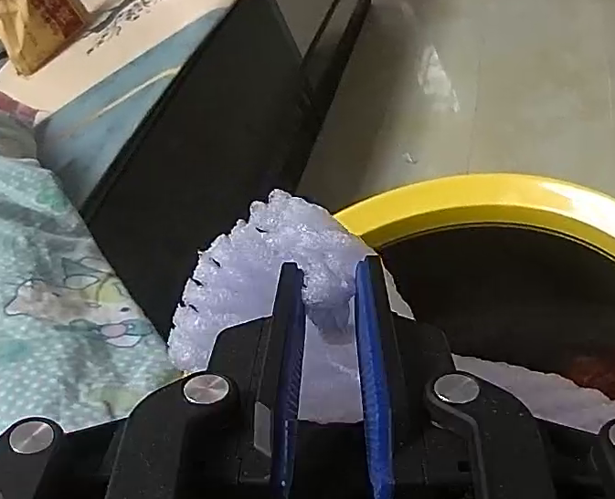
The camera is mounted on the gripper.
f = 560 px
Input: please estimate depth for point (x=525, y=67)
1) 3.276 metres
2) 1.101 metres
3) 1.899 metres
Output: 2
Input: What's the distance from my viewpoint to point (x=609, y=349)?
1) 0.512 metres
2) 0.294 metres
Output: 2
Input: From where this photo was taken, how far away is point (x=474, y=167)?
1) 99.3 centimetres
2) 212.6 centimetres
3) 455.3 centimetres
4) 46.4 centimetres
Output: 1
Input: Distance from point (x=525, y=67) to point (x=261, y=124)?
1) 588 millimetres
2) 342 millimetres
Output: 1
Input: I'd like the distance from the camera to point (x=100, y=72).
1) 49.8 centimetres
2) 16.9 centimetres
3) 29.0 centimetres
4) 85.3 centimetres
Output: 4
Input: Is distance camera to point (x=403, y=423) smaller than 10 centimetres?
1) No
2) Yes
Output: 2
